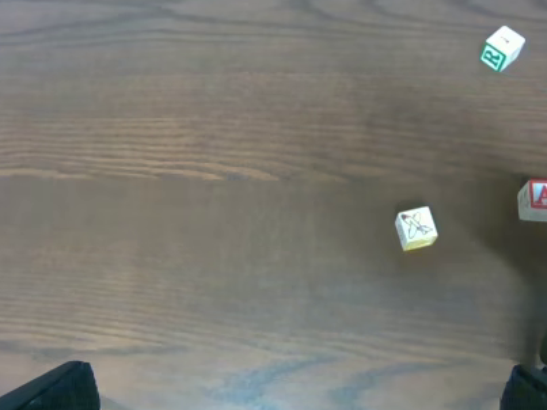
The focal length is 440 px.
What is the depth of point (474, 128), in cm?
47.5
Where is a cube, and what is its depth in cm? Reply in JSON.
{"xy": [504, 45], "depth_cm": 47.1}
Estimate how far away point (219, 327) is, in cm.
43.2
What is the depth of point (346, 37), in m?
0.54
